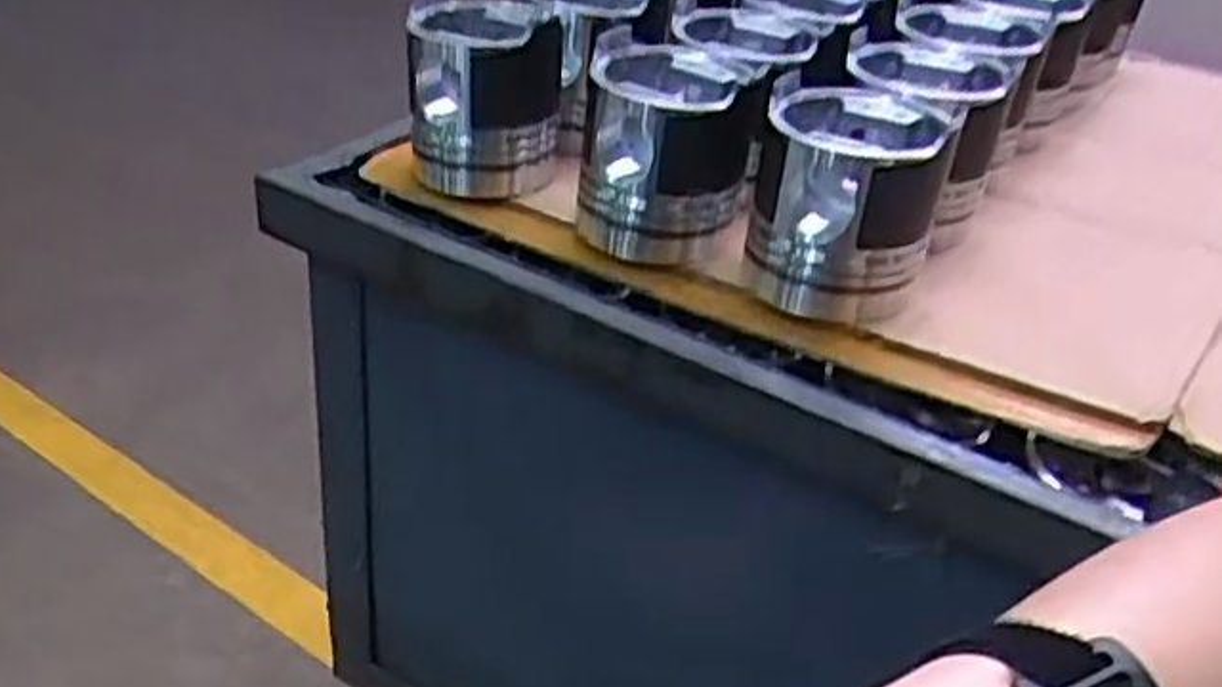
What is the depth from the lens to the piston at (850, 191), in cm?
64.7
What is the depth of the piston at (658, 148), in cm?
69.1
